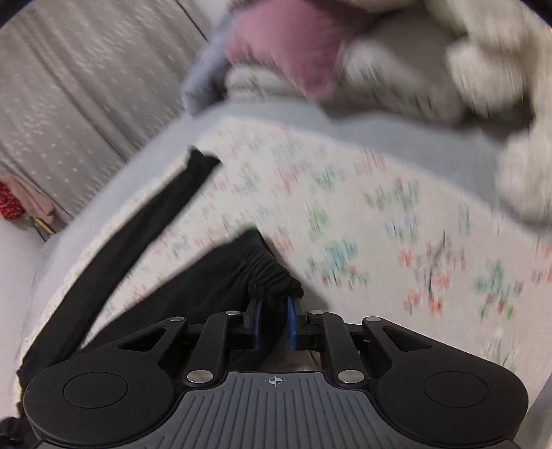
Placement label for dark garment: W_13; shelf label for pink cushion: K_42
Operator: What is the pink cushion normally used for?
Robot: Resting or leaning on comfortably
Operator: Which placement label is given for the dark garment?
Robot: W_13
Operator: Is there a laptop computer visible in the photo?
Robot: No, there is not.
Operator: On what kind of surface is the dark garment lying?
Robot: A white floral-patterned fabric cover
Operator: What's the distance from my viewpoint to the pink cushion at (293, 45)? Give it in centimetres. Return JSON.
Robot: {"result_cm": 28.0}
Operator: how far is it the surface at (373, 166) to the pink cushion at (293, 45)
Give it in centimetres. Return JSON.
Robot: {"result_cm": 21.1}
